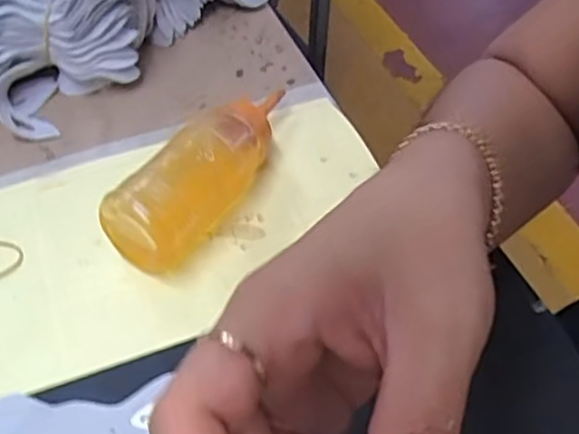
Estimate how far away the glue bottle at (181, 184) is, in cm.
38.5
